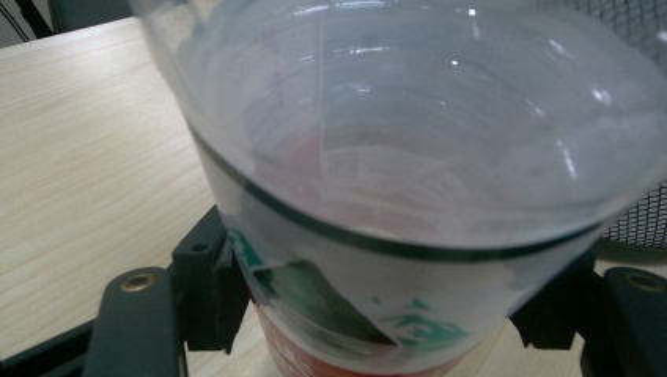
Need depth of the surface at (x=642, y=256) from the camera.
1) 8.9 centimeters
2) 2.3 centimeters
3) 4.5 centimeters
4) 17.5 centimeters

4)

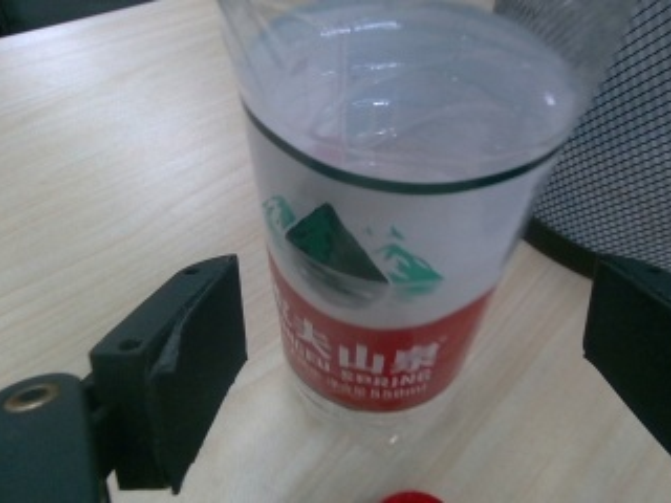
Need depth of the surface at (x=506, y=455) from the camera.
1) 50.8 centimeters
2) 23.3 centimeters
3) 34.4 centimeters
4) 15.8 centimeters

4)

